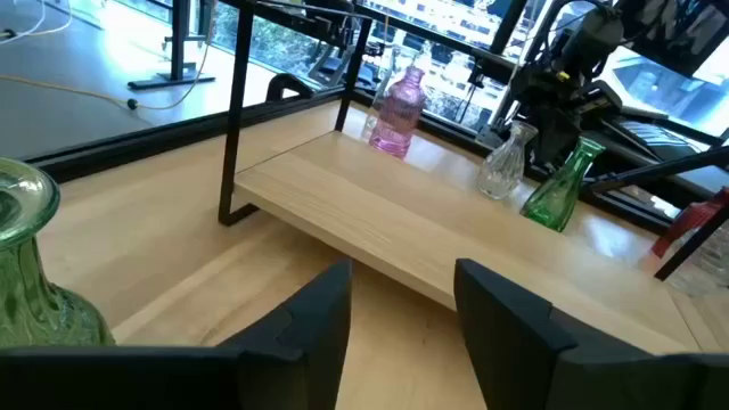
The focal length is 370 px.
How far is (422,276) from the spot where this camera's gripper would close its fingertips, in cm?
16.5

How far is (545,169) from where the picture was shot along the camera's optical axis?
2.301 feet

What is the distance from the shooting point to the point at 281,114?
0.574 m

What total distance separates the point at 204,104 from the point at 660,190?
2671 mm

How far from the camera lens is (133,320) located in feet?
0.720

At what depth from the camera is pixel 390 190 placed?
14.58 inches

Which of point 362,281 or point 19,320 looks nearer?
point 19,320

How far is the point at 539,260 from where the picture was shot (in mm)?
343

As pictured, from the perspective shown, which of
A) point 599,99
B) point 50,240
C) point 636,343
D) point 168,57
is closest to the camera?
point 50,240

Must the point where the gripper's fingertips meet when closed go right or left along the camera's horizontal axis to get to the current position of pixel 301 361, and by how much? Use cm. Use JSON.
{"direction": "left", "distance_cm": 2.0}

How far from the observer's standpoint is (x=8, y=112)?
1.800m

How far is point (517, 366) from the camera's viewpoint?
2.76 inches

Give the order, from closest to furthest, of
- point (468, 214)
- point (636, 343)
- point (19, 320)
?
1. point (19, 320)
2. point (636, 343)
3. point (468, 214)

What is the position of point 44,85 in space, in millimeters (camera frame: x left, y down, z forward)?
(1875, -713, 2120)

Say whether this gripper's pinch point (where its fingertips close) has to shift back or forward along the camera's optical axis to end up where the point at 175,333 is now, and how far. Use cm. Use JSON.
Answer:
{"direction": "forward", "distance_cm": 11.2}

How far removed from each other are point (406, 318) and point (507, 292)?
220mm

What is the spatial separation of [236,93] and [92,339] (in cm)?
18.2

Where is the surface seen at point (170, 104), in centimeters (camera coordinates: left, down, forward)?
(131.6, -69.6, 244.0)

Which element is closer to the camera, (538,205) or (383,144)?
(538,205)

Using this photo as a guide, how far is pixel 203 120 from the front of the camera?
442 mm

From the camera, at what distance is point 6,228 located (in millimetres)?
91

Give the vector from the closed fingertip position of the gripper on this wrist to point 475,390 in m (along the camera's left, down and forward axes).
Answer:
(-0.064, 0.106, 0.142)

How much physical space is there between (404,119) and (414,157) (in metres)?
0.068

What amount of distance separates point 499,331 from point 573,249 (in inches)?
14.10

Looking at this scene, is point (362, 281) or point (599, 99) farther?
point (599, 99)

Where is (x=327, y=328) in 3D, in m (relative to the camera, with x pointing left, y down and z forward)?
(0.008, 0.023, 0.069)

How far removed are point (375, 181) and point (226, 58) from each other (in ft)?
12.658
